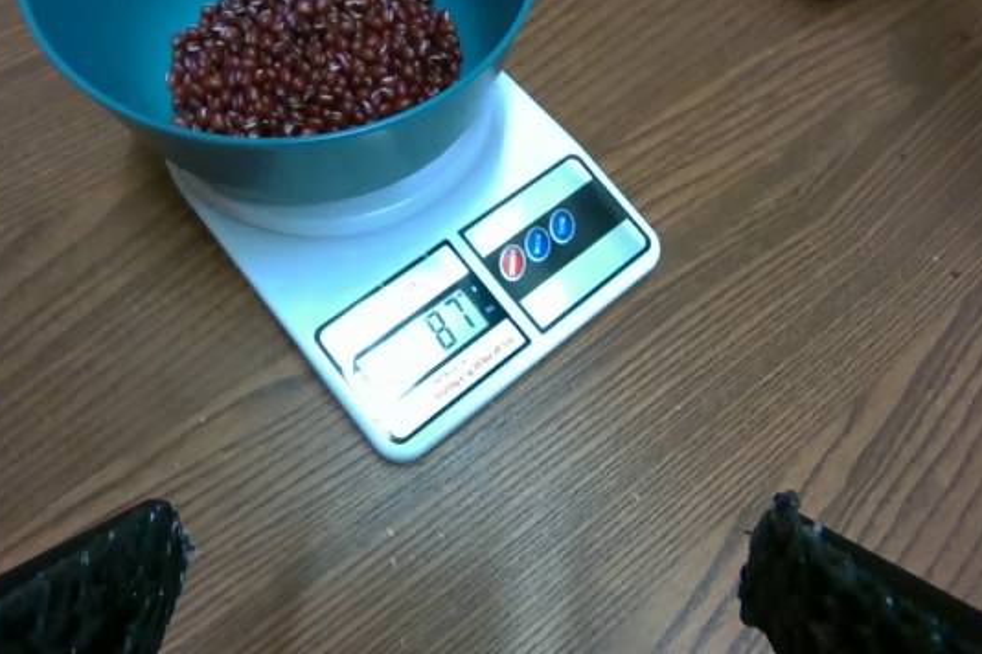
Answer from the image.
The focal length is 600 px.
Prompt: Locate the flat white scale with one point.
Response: 493,296

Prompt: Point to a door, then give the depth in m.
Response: I can't find the door in this picture.

